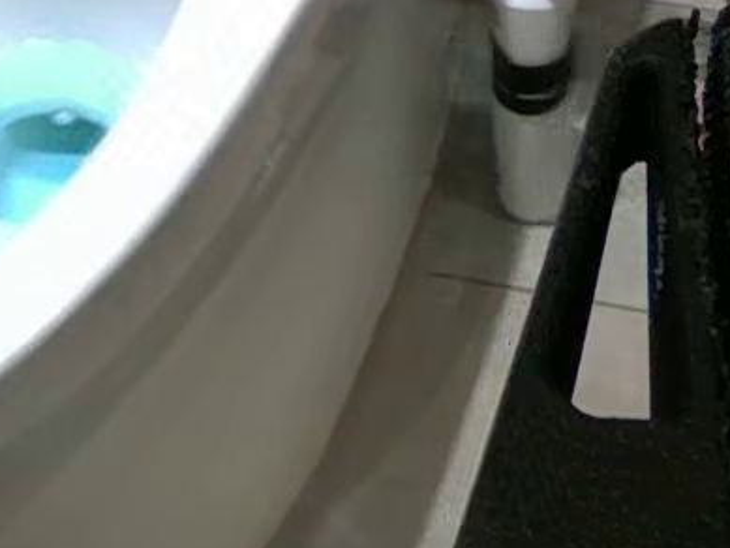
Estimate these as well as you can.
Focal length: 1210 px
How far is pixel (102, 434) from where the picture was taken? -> 578 millimetres
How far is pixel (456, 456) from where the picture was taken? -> 834 millimetres
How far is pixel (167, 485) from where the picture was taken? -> 707 millimetres
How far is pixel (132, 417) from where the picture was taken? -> 621 millimetres
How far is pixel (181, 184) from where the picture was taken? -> 483 millimetres
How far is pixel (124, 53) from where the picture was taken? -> 708 millimetres
